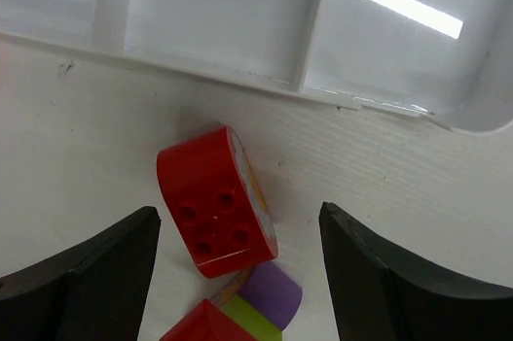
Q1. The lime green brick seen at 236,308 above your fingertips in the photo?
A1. no

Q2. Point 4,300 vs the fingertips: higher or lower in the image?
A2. lower

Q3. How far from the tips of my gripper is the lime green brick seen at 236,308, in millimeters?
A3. 55 millimeters

